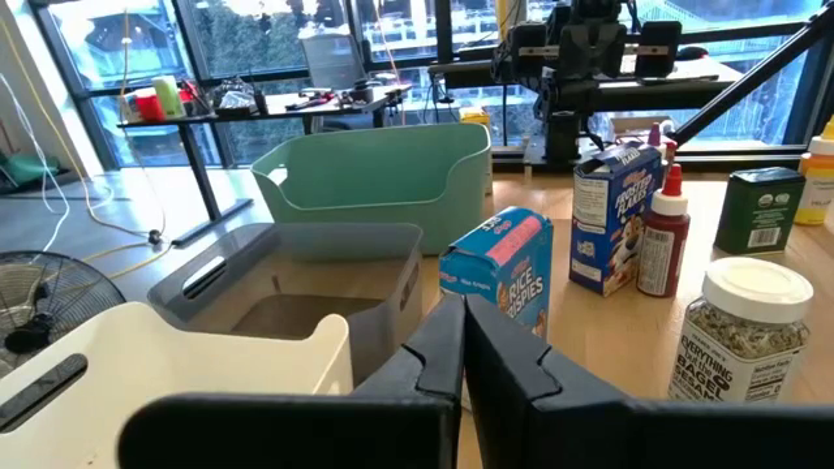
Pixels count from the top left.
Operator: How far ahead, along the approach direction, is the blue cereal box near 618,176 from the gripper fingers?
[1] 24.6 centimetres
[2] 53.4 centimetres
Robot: 1
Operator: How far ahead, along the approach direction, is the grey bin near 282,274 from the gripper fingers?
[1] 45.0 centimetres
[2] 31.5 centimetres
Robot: 2
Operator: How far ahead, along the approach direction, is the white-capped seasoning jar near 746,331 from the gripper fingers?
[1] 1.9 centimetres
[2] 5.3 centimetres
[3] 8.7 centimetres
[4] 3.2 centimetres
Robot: 3
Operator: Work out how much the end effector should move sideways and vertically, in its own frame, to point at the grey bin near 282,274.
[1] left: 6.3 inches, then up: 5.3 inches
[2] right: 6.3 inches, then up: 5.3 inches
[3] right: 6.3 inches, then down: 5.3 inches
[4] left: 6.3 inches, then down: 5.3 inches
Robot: 4
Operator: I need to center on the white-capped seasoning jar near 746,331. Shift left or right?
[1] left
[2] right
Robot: 2
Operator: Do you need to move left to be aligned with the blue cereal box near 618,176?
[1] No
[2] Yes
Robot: 1
